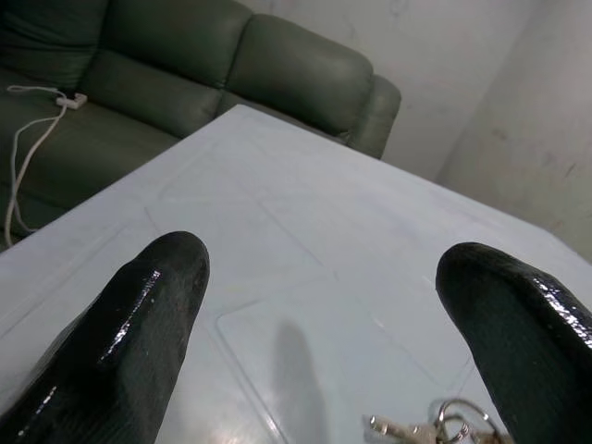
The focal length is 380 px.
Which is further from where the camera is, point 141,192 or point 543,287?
point 141,192

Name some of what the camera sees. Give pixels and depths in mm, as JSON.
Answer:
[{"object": "keys", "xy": [435, 426], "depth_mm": 183}]

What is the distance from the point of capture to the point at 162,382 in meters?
0.073

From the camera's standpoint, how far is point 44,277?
6.50 inches

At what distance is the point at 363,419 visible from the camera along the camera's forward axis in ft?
0.561

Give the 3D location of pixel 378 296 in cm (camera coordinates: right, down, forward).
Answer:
(5.7, 5.6, 28.2)

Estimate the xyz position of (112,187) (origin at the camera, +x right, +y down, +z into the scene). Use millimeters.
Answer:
(-135, -24, 262)

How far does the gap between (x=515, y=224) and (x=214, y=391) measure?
78.3 centimetres

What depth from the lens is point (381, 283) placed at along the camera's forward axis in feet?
0.996

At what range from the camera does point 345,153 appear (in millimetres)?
741

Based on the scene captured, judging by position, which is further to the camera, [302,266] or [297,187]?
[297,187]

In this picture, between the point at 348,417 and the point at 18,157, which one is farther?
the point at 18,157

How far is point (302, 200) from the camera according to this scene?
0.405m

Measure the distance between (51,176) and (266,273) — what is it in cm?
91.5

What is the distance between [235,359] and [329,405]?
48 millimetres

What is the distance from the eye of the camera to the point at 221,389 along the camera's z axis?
0.154 metres

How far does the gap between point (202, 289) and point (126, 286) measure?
0.100 ft

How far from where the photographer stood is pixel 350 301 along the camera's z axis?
0.260 meters
